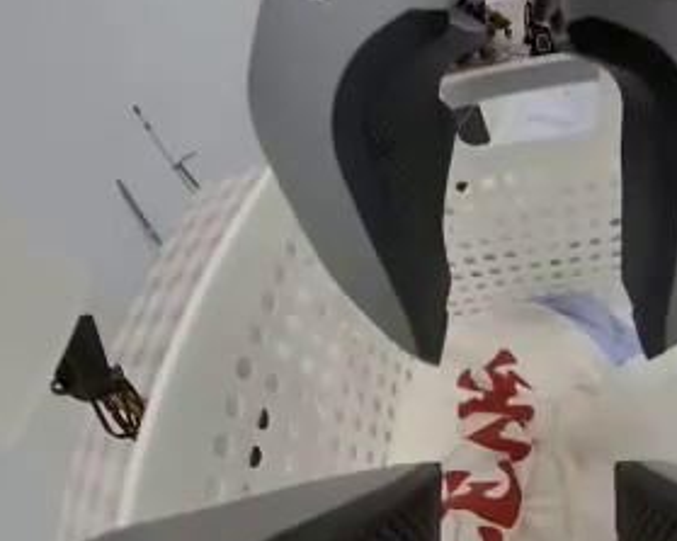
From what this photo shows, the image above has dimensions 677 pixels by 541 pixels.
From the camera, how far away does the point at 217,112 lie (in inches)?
88.20

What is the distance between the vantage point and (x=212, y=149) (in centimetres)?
220.3

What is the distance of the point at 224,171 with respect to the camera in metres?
2.27

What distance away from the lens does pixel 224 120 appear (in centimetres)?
228.6

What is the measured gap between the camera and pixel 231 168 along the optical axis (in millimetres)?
2326

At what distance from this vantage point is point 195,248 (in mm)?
703
